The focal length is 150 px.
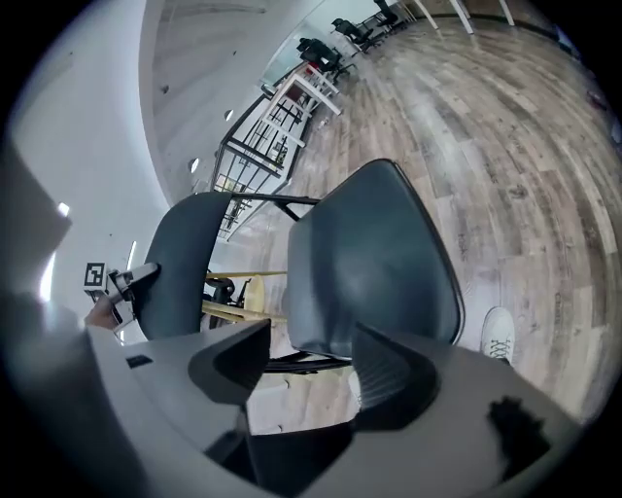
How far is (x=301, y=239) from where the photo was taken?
1.377 ft

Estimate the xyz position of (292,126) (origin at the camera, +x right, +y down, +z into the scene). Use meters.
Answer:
(-0.415, -2.251, 2.198)

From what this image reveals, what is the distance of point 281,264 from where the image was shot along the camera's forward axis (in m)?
1.34

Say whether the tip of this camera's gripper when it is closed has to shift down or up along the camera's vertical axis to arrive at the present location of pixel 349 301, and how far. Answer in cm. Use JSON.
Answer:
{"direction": "down", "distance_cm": 3.8}

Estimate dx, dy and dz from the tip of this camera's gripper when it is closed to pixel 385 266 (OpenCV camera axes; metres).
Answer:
(0.117, -0.028, 0.108)

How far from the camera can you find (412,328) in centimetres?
15.9

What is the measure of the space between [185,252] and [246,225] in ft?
10.86

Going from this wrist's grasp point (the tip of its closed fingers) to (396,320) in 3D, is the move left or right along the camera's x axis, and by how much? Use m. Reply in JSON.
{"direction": "right", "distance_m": 0.122}

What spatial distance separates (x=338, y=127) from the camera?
1316 mm

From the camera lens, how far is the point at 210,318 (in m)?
1.24

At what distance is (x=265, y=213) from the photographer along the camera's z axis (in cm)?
224.4

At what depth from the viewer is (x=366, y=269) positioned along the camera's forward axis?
23.8 centimetres

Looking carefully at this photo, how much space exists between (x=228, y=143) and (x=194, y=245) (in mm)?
1993

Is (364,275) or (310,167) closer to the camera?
(364,275)

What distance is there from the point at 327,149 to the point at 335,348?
165.1 centimetres

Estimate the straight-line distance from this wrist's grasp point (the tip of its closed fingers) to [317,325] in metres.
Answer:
0.21

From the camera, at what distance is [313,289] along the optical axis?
0.33m

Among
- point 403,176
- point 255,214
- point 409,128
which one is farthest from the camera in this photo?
point 255,214

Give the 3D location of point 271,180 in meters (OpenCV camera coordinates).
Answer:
(-0.690, -1.112, 2.163)

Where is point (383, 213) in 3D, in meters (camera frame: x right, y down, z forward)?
(0.120, -0.063, 0.238)

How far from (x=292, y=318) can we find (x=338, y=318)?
157mm

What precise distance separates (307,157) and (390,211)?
182.7cm

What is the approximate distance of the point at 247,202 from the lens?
2790 millimetres

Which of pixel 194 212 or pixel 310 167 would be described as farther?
pixel 310 167

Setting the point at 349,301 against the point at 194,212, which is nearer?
the point at 349,301

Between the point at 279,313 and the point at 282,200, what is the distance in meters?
1.04

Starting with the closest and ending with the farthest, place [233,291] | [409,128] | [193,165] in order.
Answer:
[409,128] → [233,291] → [193,165]
